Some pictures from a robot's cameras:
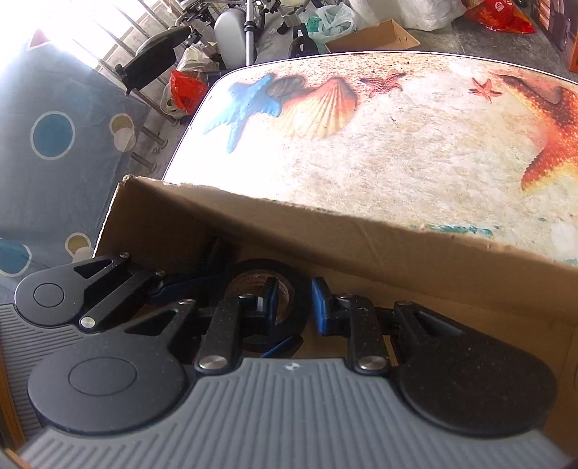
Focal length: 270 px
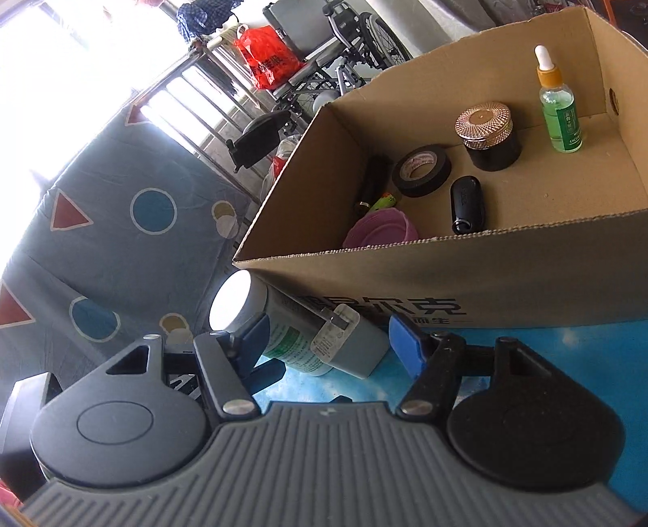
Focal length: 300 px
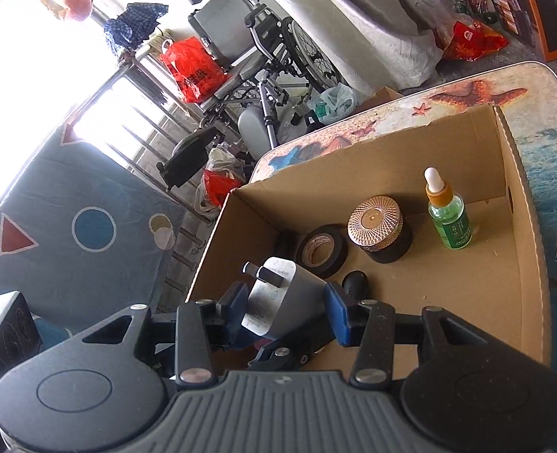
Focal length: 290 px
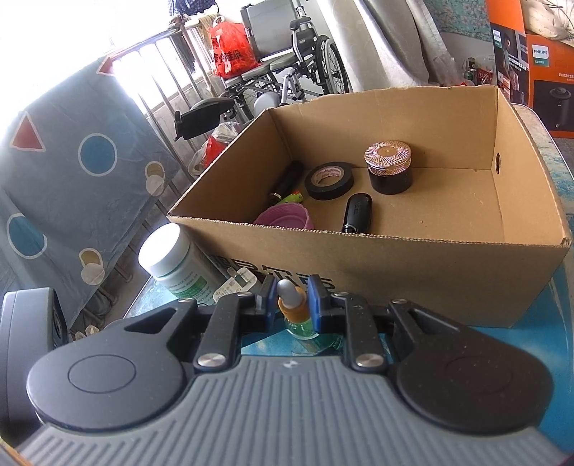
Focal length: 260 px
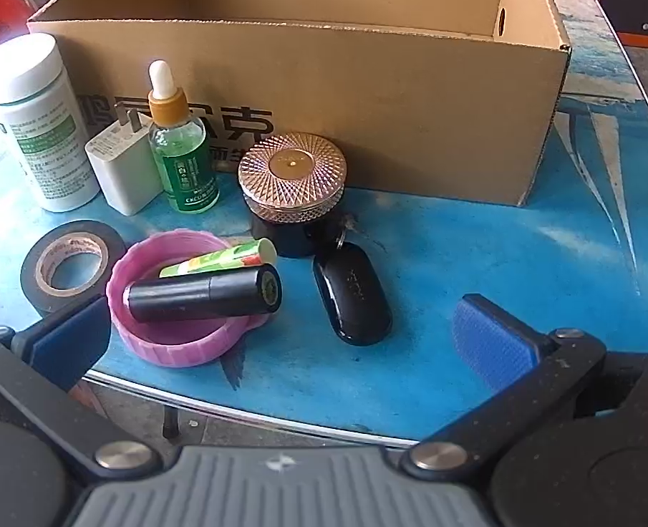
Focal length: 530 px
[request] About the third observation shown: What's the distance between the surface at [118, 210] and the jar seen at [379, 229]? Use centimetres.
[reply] 138.9
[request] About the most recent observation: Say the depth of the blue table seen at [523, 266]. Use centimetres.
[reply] 29.8
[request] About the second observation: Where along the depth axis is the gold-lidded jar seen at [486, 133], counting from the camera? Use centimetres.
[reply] 22.7
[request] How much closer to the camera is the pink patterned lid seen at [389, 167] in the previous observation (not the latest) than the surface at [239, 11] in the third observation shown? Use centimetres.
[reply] 105.6
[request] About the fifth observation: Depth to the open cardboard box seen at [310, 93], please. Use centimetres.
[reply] 28.2
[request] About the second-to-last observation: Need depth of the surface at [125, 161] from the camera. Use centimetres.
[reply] 120.8
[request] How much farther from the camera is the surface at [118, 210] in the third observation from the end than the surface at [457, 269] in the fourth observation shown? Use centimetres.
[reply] 120.4
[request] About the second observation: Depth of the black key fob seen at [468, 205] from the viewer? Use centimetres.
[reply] 24.0
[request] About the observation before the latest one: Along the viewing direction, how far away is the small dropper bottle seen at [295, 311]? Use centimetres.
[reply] 13.7
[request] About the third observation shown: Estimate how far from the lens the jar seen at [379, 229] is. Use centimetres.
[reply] 27.7
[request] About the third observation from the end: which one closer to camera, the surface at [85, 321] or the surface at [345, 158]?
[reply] surface at [345, 158]
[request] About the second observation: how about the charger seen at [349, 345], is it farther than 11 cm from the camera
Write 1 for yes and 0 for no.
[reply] 1
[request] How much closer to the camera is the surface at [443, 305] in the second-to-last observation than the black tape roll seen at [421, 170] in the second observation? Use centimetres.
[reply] 14.7
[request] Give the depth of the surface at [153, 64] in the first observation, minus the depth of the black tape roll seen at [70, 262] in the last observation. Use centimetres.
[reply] 44.1
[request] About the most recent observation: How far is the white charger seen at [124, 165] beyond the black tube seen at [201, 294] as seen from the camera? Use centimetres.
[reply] 4.9
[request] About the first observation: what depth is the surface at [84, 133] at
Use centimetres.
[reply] 92.1
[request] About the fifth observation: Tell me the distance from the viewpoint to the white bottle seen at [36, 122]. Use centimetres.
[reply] 27.1
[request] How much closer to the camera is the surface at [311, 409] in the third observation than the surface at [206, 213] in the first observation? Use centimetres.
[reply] 11.5
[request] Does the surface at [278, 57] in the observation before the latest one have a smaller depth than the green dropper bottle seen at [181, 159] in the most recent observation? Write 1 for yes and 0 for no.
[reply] 0
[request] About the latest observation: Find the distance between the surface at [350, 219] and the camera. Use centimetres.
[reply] 32.1
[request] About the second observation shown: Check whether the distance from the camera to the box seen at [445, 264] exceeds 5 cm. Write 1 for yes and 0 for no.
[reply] 1
